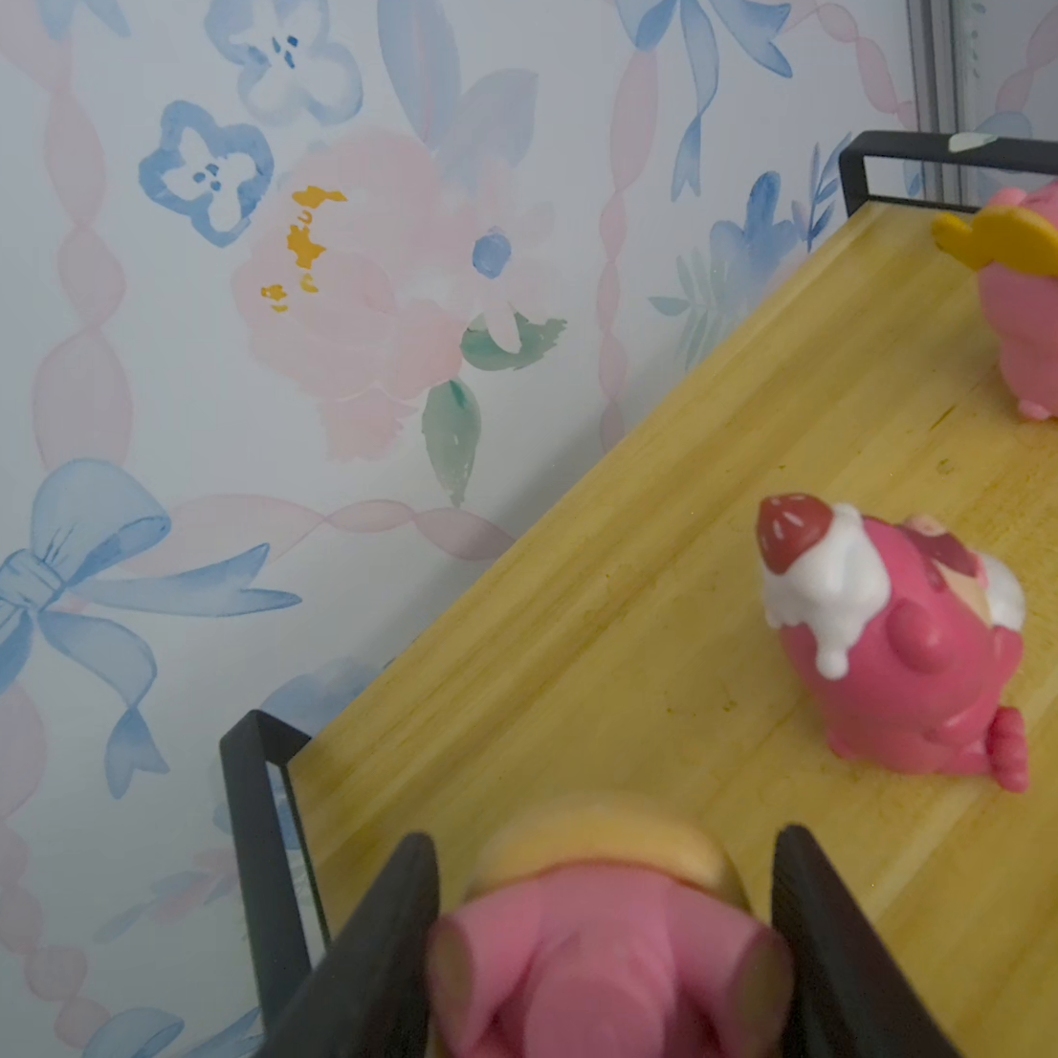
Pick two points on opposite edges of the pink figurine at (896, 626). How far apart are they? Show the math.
True size ≈ 4.5 cm
Endpoints: (874, 761), (914, 519)
Apparent size = √((914 − 874)² + (761 − 519)²) = 245 px
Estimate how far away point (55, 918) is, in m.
0.41
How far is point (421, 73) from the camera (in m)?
0.38
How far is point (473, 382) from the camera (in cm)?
46.8
